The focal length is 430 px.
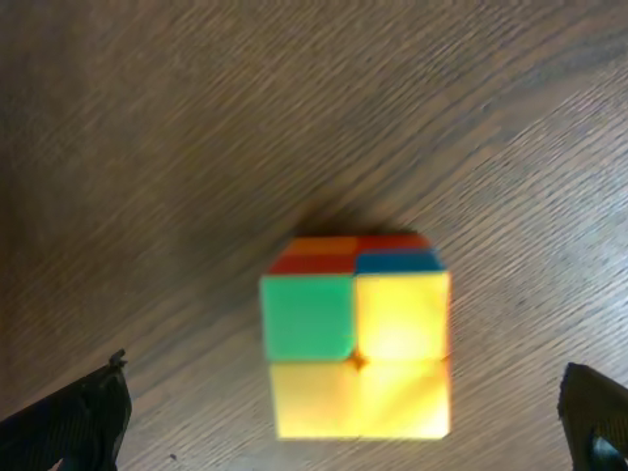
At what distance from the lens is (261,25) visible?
149 millimetres

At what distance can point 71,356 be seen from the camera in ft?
0.61

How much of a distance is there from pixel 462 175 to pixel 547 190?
3.1 cm

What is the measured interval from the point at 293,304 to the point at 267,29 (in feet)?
0.32

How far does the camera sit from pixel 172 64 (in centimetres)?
15.6

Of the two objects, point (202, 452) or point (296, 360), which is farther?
point (202, 452)

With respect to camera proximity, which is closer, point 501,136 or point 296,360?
point 296,360

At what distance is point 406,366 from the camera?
4.60 inches

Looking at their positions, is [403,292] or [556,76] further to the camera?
[556,76]

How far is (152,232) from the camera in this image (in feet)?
0.56

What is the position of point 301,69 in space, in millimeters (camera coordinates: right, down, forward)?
(-4, -59, 150)

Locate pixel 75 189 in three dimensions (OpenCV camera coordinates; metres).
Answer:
(-0.093, -0.018, 0.170)

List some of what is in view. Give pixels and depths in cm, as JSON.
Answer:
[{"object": "colour cube", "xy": [357, 339], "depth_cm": 11.7}]

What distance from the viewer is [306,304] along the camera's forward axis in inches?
4.58

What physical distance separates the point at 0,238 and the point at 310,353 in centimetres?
14.3

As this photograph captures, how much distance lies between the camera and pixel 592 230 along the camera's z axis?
14.9cm

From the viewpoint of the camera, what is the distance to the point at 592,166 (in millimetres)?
144

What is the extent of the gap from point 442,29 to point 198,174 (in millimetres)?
102
